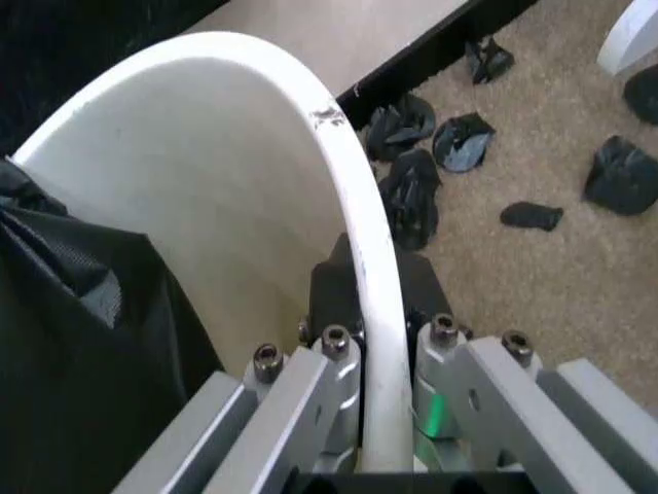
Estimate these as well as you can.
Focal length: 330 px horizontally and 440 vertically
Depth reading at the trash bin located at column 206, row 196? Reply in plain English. The trash bin located at column 206, row 196 is at a depth of 20.7 centimetres.
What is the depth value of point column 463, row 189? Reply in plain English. In this image, the depth of point column 463, row 189 is roughly 38.3 centimetres.
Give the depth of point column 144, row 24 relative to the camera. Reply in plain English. Seen from the camera, point column 144, row 24 lies at a depth of 29.0 centimetres.
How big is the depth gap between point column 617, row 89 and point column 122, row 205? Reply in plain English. The extra depth of point column 617, row 89 over point column 122, row 205 is 14.9 centimetres.
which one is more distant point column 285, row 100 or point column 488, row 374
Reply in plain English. Between point column 285, row 100 and point column 488, row 374, the one lying at greater depth is point column 285, row 100.
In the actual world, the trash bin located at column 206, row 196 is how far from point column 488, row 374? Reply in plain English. In the real scene, the trash bin located at column 206, row 196 and point column 488, row 374 are separated by 17.9 centimetres, point to point.
